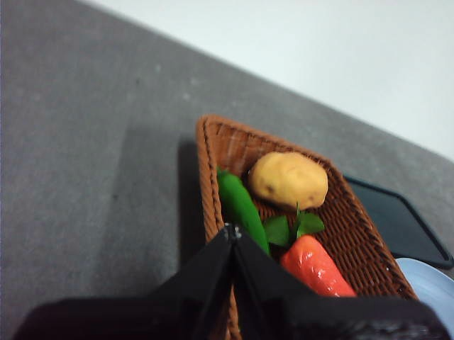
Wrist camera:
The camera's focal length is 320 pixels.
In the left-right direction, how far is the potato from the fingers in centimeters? 5.6 centimeters right
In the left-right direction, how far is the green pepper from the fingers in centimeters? 0.5 centimeters right
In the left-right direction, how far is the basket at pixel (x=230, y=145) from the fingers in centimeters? 0.2 centimeters left
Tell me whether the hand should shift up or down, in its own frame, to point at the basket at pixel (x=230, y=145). down
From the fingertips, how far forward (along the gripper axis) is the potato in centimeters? about 19.6 centimeters
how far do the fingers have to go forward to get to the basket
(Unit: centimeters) about 24.9 centimeters
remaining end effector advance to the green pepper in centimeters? about 15.3 centimeters
